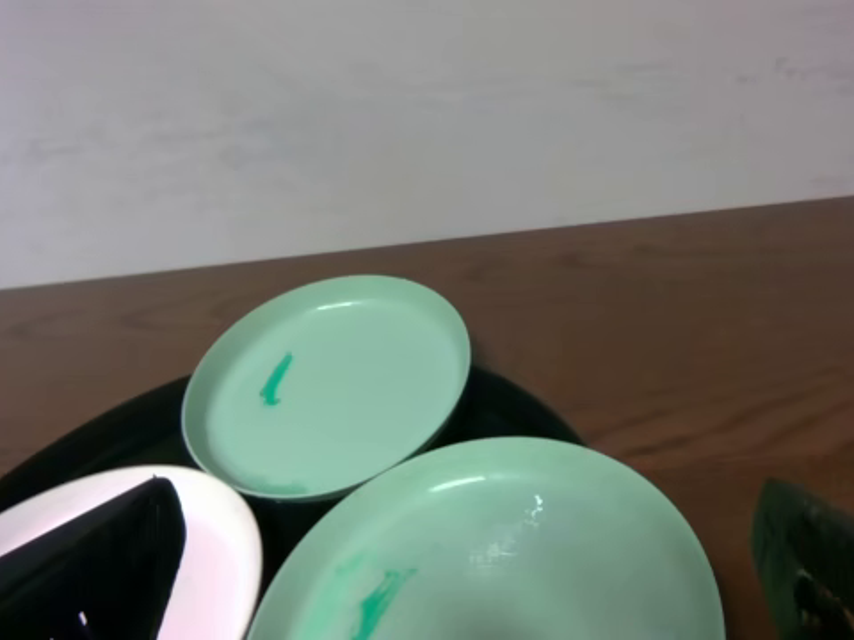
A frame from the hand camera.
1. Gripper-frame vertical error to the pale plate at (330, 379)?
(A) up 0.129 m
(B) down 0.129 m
(B) down 0.129 m
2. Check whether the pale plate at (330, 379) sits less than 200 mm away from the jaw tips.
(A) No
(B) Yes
(A) No
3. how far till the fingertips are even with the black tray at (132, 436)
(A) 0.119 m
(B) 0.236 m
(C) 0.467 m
(B) 0.236 m
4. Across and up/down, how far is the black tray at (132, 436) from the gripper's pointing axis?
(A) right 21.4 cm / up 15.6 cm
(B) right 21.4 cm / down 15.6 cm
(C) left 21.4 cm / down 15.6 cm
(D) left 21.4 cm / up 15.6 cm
(C) left 21.4 cm / down 15.6 cm
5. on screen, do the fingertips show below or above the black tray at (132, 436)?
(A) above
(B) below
(B) below
